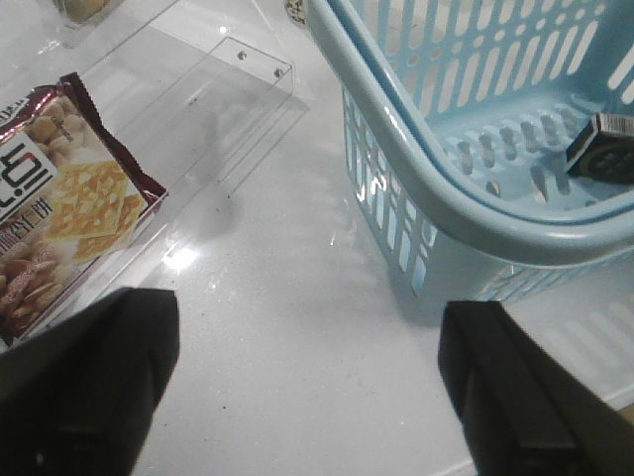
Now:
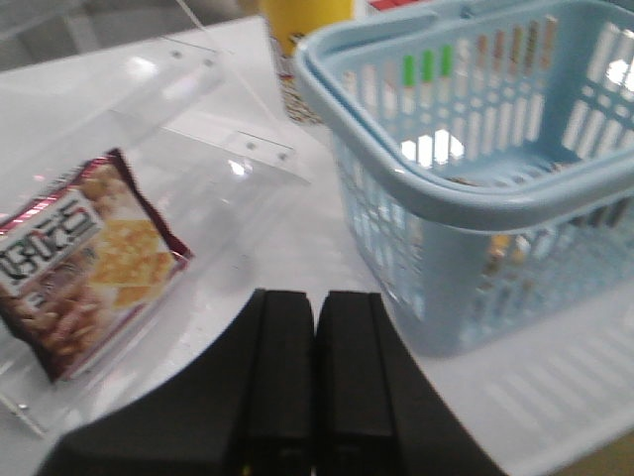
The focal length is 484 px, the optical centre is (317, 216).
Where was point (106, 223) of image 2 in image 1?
[61, 169]
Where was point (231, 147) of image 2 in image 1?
[218, 53]
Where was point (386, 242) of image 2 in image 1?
[392, 210]
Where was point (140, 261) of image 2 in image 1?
[105, 208]
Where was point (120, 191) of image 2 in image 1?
[77, 129]
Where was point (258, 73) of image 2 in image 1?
out of view
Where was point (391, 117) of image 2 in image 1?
[417, 44]
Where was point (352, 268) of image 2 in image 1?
[347, 217]
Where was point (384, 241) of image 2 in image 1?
[390, 207]
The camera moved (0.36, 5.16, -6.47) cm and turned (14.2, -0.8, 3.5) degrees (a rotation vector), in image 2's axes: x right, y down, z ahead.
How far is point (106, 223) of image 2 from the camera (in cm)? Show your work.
Match in image 1: (61, 169)
Lens distortion: small
With the camera's turn undone = (61, 169) rotated by (-14.2, 0.8, -3.5) degrees = (68, 305)
Shift in y = 305 - 223 = 82 px
Pixels from centre = 305 - 216 = 89 px
Depth = (focal length * move down - pixels from centre * move ahead) / shift = (484 * 5.16 - 89 * (-6.47)) / 82 = (2497.44 - (-575.83)) / 82 = 3073.27 / 82 = 37.5 cm
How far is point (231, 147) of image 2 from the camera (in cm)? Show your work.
Match in image 1: (218, 53)
Lens distortion: small
With the camera's turn undone = (218, 53) rotated by (-14.2, 0.8, -3.5) degrees = (224, 185)
Shift in y = 185 - 147 = 38 px
Pixels from centre = 185 - 216 = -31 px
Depth = (focal length * move down - pixels from centre * move ahead) / shift = (484 * 5.16 - (-31) * (-6.47)) / 38 = (2497.44 - 200.57) / 38 = 2296.87 / 38 = 60.4 cm
